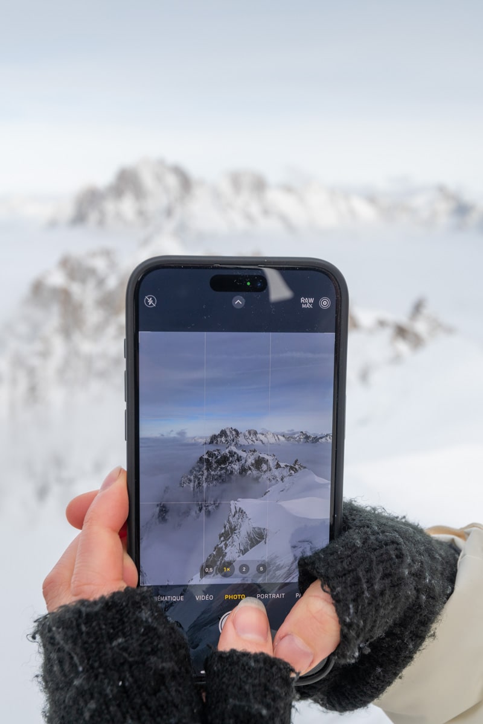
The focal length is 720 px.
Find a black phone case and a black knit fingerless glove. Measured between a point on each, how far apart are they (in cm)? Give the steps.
Black phone case: pixel (133, 384), depth ≈ 26.4 cm
Black knit fingerless glove: pixel (377, 601), depth ≈ 24.6 cm
Offset in the image plane ≈ 11.3 cm
Depth offset = 26.4 - 24.6 = 1.8 cm
Distance = √(offset in the image plane² + depth offset²) = √(11.3² + 1.8²) = 11.4 cm
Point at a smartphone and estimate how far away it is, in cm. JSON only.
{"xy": [232, 433], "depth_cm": 26.6}
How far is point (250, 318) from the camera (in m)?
0.270
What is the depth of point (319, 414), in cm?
27.1
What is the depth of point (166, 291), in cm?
26.7
